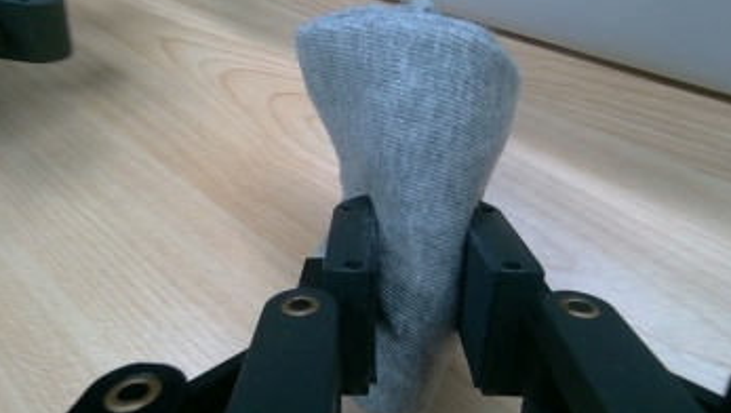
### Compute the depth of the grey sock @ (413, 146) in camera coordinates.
Approximately 7.8 centimetres.

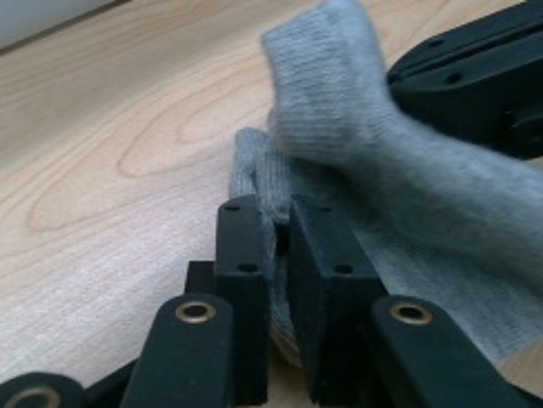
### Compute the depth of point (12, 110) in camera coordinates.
Approximately 14.4 centimetres.

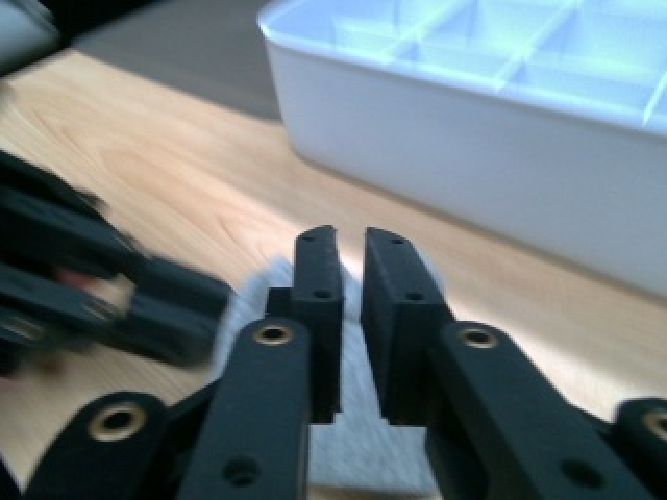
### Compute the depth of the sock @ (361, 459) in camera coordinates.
Approximately 14.1 centimetres.

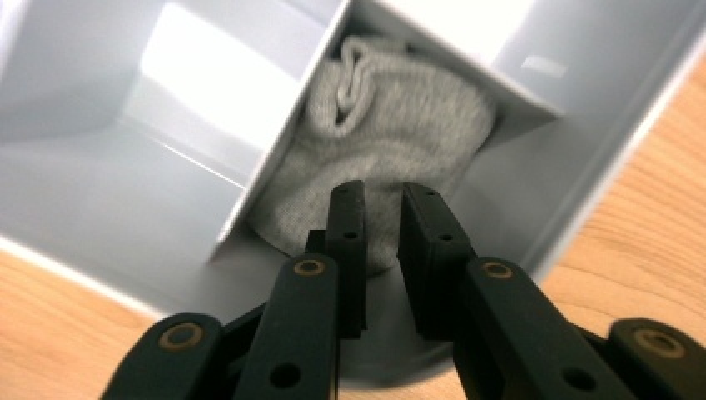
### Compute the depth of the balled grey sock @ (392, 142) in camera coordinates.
Approximately 10.6 centimetres.

